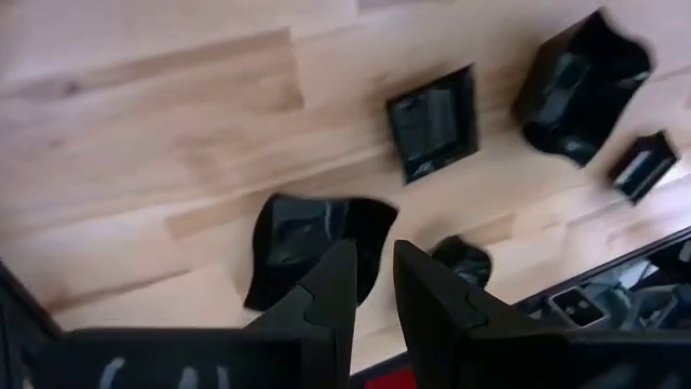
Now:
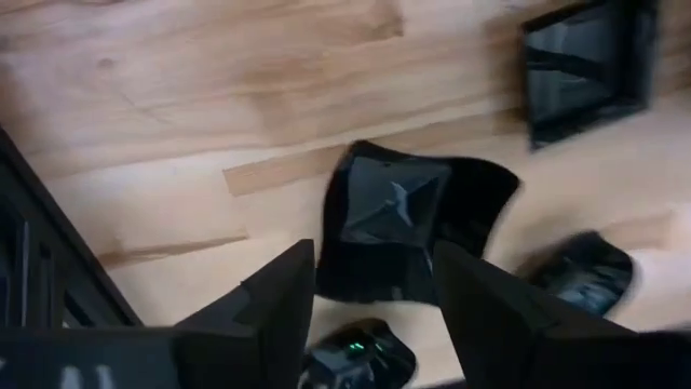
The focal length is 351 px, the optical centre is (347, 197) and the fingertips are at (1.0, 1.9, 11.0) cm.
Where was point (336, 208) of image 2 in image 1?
[263, 242]
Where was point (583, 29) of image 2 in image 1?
[430, 100]
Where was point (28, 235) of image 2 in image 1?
out of view
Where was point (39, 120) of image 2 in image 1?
out of view
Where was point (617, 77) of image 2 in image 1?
[457, 129]
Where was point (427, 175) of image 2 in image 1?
[328, 211]
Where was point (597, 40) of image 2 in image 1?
[440, 107]
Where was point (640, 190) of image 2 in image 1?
[487, 201]
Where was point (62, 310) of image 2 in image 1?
[20, 366]
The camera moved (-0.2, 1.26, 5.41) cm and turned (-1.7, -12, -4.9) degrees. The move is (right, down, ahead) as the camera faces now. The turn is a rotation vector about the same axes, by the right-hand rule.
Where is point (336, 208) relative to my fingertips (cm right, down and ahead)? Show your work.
Same point in image 1: (263, 242)
Lens distortion: small
Without the rotation = (263, 242) rotated by (1.7, 12, 4.9) degrees = (335, 226)
Shift in y = 226 - 208 = 18 px
Pixels from centre = 226 - 197 = 29 px
Depth = (focal length · move down - pixels from centre · move ahead) / shift = (351 · 1.26 - 29 · 5.41) / 18 = (442.26 - 156.89) / 18 = 285.37 / 18 = 15.9 cm
Right of the camera = (x - centre x) · depth / focal length = (336 - 347) · 15.9 / 351 = -0.5 cm
Down from the camera = (y - centre y) · depth / focal length = (208 - 197) · 15.9 / 351 = 0.5 cm
Offset = (right, down, depth) - fingertips = (-0.5, 0.5, 15.9) - (1.0, 1.9, 11.0) = (-1.5, -1.4, 4.9) cm
Is that point where the fingertips would close? no
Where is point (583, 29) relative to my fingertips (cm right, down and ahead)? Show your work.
Same point in image 1: (430, 100)
Lens distortion: small
Without the rotation = (430, 100) rotated by (1.7, 12, 4.9) degrees = (524, 92)
Shift in y = 92 - 29 = 63 px
Pixels from centre = 92 - 197 = -105 px
Depth = (focal length · move down - pixels from centre · move ahead) / shift = (351 · 1.26 - (-105) · 5.41) / 63 = (442.26 - (-568.05)) / 63 = 1010.31 / 63 = 16.0 cm
Right of the camera ≈ 10.9 cm
Down from the camera ≈ -7.8 cm
Offset = (right, down, depth) - fingertips = (10.9, -7.8, 16.0) - (1.0, 1.9, 11.0) = (9.9, -9.7, 5.0) cm
Is that point where the fingertips would close? no
